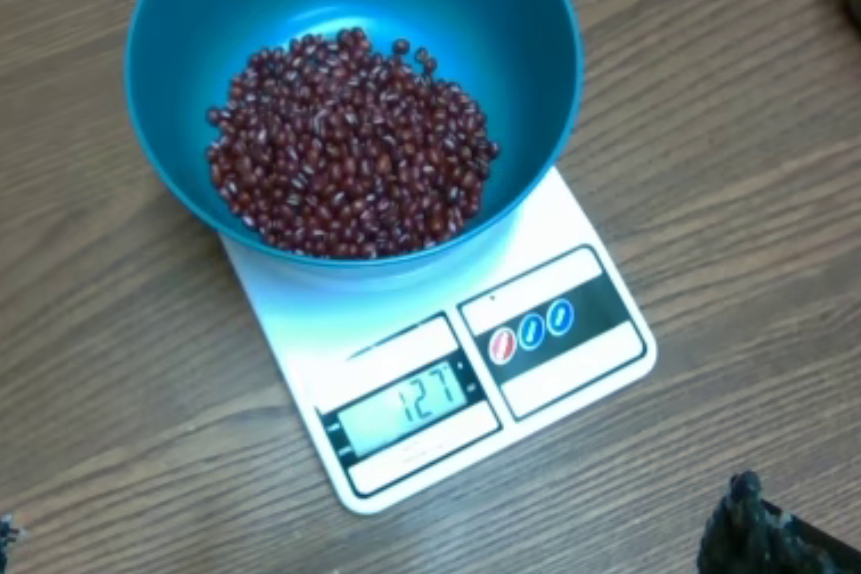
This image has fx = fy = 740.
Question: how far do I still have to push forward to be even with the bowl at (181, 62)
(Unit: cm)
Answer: Around 23.9 centimeters forward.

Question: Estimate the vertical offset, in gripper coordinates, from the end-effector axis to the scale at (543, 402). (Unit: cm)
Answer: It's 12.0 centimeters down in the gripper's frame.

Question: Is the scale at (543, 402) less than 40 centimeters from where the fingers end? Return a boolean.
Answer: true

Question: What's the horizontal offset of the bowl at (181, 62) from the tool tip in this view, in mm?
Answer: Maybe 75 millimeters to the left.

